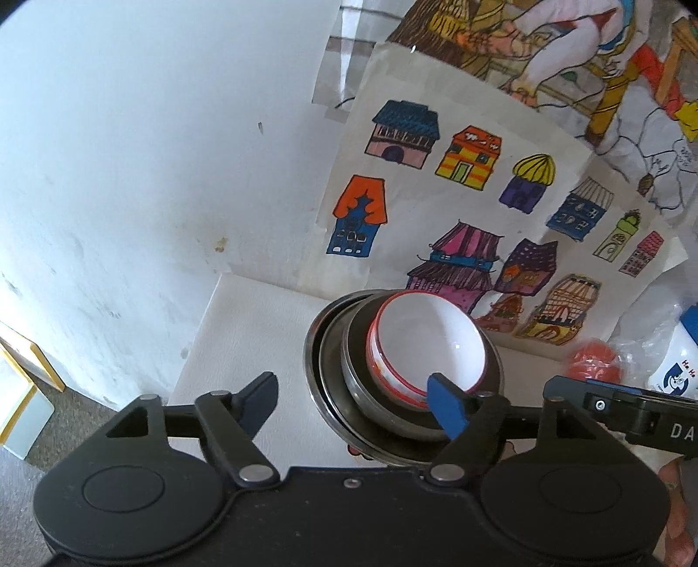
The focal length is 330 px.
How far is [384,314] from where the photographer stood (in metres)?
0.220

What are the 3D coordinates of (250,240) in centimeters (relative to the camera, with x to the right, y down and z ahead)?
(-9.4, -5.5, 28.6)

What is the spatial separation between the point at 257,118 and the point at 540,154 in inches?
8.56

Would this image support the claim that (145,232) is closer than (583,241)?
No

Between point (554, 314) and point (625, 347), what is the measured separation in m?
0.125

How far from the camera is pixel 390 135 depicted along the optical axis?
211mm

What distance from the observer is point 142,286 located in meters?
0.344

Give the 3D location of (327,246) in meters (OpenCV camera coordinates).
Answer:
(-0.023, -0.047, 0.284)

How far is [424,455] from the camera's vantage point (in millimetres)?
194

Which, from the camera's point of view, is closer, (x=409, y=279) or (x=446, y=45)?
(x=446, y=45)

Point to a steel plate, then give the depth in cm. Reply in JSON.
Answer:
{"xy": [316, 371], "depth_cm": 22.3}

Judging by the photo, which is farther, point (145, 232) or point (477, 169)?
point (145, 232)

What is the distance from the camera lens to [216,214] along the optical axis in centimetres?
27.0

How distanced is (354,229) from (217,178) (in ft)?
0.413

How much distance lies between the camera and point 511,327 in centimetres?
32.0

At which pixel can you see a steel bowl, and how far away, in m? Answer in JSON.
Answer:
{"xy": [371, 393], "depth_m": 0.192}

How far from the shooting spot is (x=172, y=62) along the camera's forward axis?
6.82 inches

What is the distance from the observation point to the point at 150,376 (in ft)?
1.637

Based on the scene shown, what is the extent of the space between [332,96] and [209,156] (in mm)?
112
